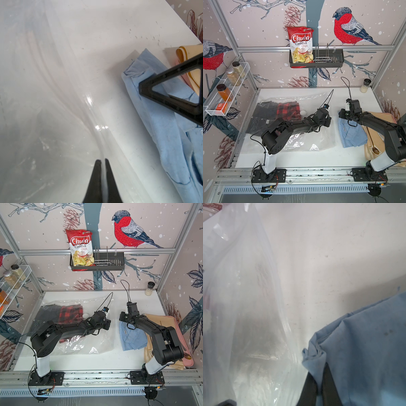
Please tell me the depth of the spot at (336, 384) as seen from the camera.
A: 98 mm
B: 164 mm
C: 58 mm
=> A
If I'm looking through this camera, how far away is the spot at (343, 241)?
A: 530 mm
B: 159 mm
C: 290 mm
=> B
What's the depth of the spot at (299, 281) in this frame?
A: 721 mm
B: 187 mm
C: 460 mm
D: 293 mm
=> B
